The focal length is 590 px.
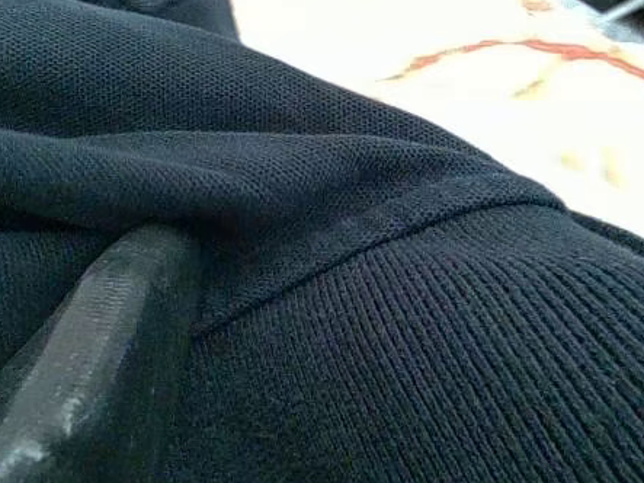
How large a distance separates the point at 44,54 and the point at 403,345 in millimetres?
80

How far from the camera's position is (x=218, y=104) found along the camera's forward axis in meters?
0.107

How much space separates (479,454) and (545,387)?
0.033 feet

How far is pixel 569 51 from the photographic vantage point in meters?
0.248

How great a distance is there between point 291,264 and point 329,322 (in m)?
0.012

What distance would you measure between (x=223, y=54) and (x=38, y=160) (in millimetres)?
41

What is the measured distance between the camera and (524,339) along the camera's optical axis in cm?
6.7

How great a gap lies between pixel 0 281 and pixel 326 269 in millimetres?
49

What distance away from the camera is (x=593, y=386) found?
0.063 meters

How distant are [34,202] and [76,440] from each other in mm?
44

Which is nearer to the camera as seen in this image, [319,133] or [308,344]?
[308,344]

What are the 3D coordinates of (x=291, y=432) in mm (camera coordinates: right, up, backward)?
(-4, -25, -78)

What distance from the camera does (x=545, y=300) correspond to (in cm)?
7.0

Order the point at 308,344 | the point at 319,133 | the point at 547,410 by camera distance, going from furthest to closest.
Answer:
the point at 319,133 → the point at 308,344 → the point at 547,410

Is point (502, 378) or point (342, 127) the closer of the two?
point (502, 378)

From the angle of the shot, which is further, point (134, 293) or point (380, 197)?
point (380, 197)

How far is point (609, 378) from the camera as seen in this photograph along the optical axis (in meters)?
0.063

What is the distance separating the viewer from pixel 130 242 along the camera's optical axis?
8.0cm

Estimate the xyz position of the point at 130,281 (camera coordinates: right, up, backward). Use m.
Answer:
(-0.023, -0.005, -0.071)

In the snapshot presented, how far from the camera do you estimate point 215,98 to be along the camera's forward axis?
0.107 m

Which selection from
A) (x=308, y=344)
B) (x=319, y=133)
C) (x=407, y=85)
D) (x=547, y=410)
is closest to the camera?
(x=547, y=410)

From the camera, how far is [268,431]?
0.263 ft

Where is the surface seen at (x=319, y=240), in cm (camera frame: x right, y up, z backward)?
(-0.1, 0.0, -9.2)
